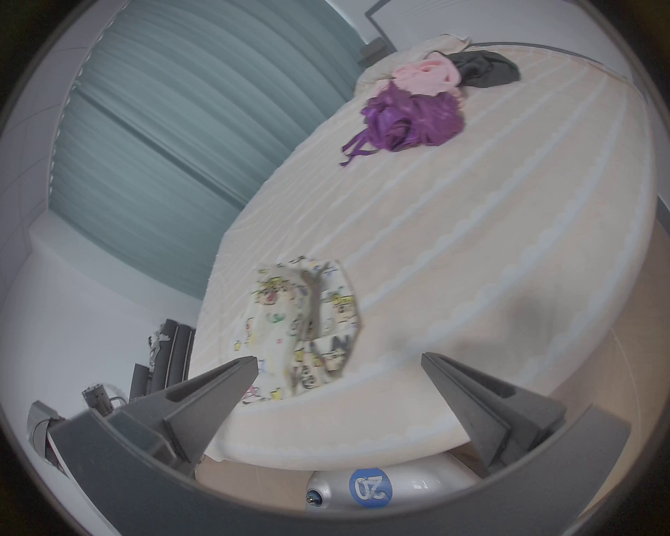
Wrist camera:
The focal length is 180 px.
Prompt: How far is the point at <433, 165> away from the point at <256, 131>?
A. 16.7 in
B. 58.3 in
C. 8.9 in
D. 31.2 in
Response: B.

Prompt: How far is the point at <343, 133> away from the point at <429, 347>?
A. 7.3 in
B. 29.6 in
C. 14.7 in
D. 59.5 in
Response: B.

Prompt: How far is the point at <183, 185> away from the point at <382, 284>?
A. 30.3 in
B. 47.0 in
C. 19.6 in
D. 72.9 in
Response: D.

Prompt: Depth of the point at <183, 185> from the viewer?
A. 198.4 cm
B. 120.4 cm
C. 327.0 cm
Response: B.

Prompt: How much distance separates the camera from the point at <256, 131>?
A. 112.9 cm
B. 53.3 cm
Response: A.

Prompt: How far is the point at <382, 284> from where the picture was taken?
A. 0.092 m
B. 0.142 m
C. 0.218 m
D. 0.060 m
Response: C.

